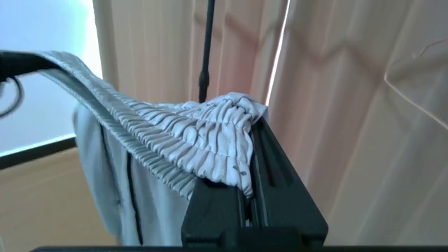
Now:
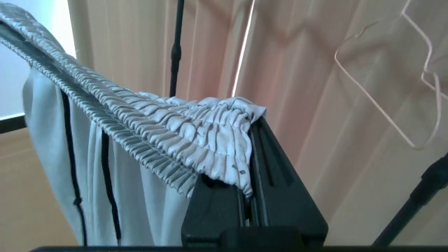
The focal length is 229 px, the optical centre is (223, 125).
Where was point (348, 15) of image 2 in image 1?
[397, 30]
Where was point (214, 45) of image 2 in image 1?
[242, 69]
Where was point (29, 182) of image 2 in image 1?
[59, 211]
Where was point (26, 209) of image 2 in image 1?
[55, 240]
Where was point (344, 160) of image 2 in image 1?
[399, 192]
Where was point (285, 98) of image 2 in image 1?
[325, 123]
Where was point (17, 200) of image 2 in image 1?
[48, 230]
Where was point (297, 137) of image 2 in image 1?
[339, 165]
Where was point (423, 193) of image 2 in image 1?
out of view
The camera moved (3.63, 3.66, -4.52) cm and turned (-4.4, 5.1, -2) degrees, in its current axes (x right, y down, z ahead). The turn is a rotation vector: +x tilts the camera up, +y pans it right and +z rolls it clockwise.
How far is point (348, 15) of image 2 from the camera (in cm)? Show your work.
In image 1: (397, 30)
Lens distortion: small
Without the rotation = (397, 30) rotated by (4.4, -5.1, 2) degrees = (375, 21)
Disparity in x = 375 - 348 = 27 px
Pixels from centre = 375 - 223 = 152 px
Depth = (focal length * move right - pixels from centre * move ahead) / disparity = (229 * 3.63 - 152 * (-4.52)) / 27 = (831.27 - (-687.04)) / 27 = 1518.31 / 27 = 56.2 cm
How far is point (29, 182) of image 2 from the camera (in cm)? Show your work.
In image 1: (59, 211)
Lens distortion: small
Without the rotation = (59, 211) rotated by (4.4, -5.1, 2) degrees = (28, 190)
Disparity in y = 190 - 182 = 8 px, too small to triangulate
Depth by eye ≈ 126.1 cm
